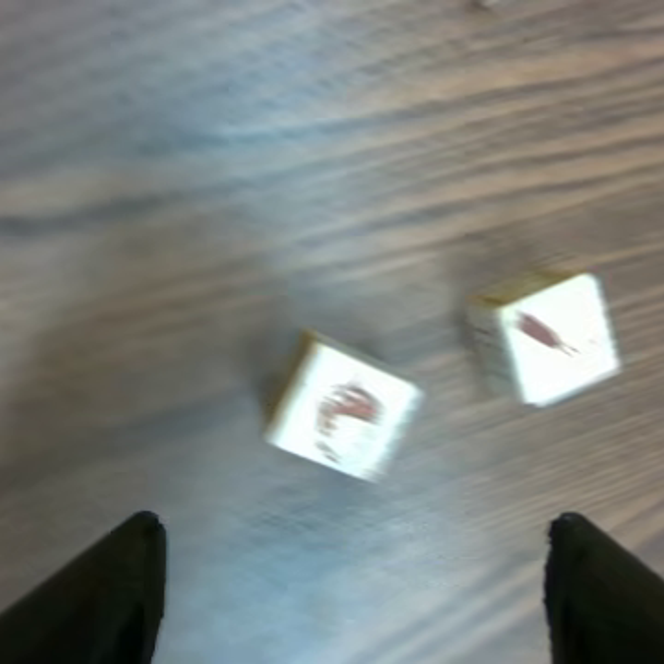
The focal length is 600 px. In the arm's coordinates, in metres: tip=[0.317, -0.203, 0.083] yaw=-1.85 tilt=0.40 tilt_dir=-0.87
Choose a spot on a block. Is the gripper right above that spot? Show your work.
Block: pixel (343, 408)
Where the gripper would land: (289, 434)
Offset right in the picture ≈ 0.015 m
Offset up in the picture ≈ 0.006 m
Picture right, in the arm's axes = (cos(yaw), sin(yaw)) = (cos(-1.85), sin(-1.85)) = (-0.276, -0.961)
Picture up, in the arm's axes = (-sin(yaw), cos(yaw)) = (0.961, -0.276)
Move = offset right × picture right + offset up × picture up = 0.015 × (-0.276, -0.961) + 0.006 × (0.961, -0.276) = (0.002, -0.016) m
New position = tip + move = (0.317, -0.203) + (0.002, -0.016) = (0.319, -0.219) m
Length of the move = √(0.002² + (-0.016)²) = 0.016 m
Lined up (within 0.02 m)? 0.016 < 0.02, so yes
